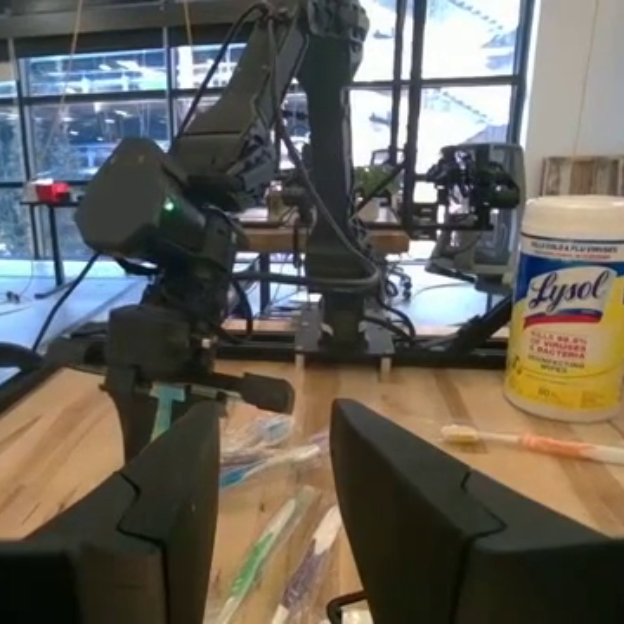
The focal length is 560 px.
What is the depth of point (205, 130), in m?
0.436
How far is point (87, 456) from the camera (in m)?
0.510
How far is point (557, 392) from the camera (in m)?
0.543
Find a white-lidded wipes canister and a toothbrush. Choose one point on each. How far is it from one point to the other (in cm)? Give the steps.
White-lidded wipes canister: pixel (585, 231), depth ≈ 50.1 cm
Toothbrush: pixel (458, 434), depth ≈ 51.3 cm
Difference across the image ≈ 21.5 cm
Depth difference = 51.3 − 50.1 = 1.2 cm
Distance = √(difference across the image² + depth difference²) = √(21.5² + 1.2²) = 21.5 cm
